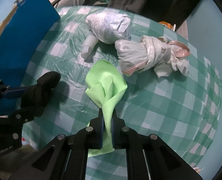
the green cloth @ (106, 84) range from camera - 118 mm
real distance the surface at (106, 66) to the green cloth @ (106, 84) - 24 mm
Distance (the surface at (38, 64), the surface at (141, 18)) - 247 mm
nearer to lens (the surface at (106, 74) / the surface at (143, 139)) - the surface at (143, 139)
